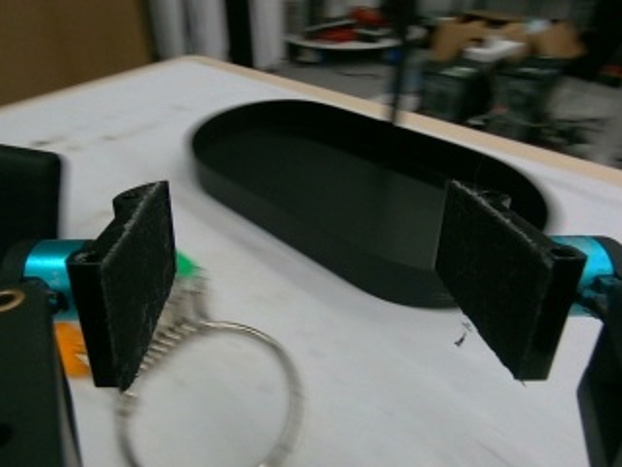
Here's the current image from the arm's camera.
Need the closer of point (x=339, y=28) and point (x=111, y=271) to the camera.
Point (x=111, y=271).
Give me the range from the camera to point (x=426, y=168).
36.3 cm.
Point (x=241, y=102) is it farther from camera than point (x=551, y=109)?
No.
Tell me which of point (x=508, y=228) and point (x=156, y=102) is more distant from the lens.
Point (x=156, y=102).
Roughly how far is point (x=156, y=102) from point (x=426, y=168) in the actual scene?
34.6 cm.
